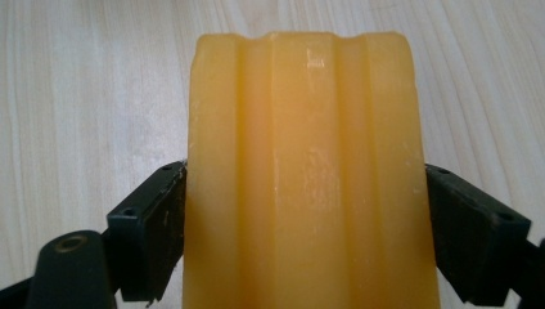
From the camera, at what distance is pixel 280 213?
0.240 ft

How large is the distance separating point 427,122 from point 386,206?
0.124 meters

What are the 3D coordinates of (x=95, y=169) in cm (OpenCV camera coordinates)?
(-10.7, 0.9, 16.9)

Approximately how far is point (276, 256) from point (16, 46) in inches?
8.85

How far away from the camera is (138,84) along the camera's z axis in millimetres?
179

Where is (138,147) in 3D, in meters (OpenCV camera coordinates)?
(-0.083, -0.004, 0.172)

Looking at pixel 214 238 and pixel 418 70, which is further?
pixel 418 70

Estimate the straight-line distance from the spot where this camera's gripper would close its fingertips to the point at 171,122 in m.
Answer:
0.098

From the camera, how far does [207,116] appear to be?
80mm

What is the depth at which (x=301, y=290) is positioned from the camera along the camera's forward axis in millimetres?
70

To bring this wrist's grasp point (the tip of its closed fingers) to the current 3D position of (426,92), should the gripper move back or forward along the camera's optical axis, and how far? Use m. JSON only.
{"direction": "forward", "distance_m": 0.064}

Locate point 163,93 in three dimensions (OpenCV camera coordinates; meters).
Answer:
(-0.069, -0.039, 0.178)

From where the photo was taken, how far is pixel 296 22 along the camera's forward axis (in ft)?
0.608

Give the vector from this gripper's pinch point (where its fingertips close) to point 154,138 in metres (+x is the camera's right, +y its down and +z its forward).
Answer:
(-0.081, -0.016, 0.060)

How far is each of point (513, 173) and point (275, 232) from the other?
6.86 inches

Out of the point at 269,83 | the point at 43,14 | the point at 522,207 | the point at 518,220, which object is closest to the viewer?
the point at 518,220

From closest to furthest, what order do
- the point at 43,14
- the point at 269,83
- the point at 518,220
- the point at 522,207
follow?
the point at 518,220 < the point at 269,83 < the point at 522,207 < the point at 43,14

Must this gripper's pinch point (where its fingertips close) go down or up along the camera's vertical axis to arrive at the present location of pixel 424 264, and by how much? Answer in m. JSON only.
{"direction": "down", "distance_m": 0.022}

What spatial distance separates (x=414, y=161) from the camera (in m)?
0.077

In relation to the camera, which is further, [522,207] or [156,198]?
[522,207]

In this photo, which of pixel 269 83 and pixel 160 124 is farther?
pixel 160 124

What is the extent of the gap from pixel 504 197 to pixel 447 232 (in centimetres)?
13.0

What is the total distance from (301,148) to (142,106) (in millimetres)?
138

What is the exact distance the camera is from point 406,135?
0.078 m

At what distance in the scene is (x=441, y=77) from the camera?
0.584ft

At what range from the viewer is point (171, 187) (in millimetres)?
76

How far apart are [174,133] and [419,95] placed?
156 millimetres
